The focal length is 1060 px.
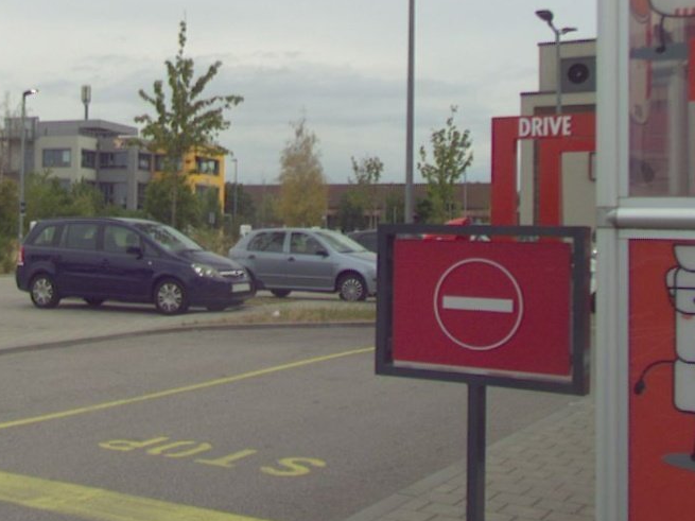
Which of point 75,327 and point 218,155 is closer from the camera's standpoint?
point 75,327

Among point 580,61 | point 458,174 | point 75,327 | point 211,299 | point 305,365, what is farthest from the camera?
point 580,61

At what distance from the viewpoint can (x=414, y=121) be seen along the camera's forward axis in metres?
16.8

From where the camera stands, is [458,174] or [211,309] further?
[458,174]

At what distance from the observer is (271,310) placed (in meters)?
19.6

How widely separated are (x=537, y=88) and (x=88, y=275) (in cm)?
3348

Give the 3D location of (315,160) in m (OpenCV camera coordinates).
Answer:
(-2.34, -6.72, 74.08)

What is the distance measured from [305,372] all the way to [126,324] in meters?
6.52

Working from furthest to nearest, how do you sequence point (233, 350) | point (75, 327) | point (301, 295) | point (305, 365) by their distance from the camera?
point (301, 295), point (75, 327), point (233, 350), point (305, 365)

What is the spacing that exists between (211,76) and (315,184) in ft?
175

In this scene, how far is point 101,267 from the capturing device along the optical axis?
17.8 metres

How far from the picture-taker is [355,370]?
37.0 feet

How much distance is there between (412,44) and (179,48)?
6317 millimetres

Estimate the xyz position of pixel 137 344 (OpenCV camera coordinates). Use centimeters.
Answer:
(-271, 107, 1349)

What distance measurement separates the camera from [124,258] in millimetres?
17642

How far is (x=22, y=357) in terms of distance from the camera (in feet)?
38.9

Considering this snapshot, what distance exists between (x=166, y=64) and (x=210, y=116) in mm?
1364

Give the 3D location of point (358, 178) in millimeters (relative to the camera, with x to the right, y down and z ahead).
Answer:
(392, -4373, 59535)

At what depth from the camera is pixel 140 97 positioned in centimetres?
2090

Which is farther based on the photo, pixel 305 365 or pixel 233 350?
pixel 233 350

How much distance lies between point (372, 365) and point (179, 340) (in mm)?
3719

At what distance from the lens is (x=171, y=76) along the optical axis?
20389 millimetres

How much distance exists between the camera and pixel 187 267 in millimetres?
17281
